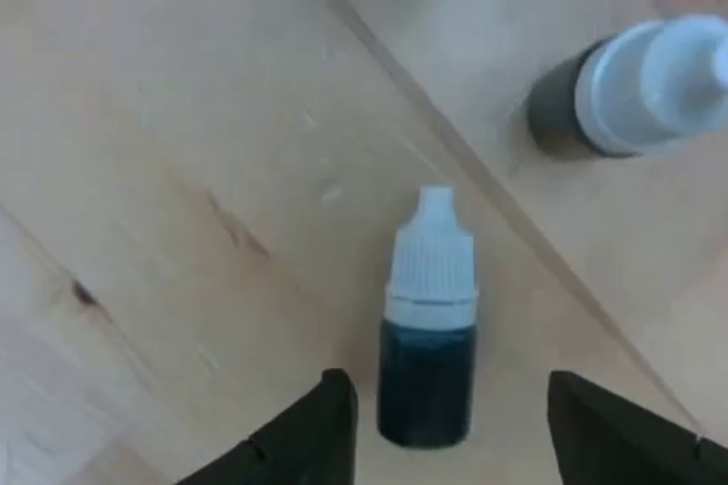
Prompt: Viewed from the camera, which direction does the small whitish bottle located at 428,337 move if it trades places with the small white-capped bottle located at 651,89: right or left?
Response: right

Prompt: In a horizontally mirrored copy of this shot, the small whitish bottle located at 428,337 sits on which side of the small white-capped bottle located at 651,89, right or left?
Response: right

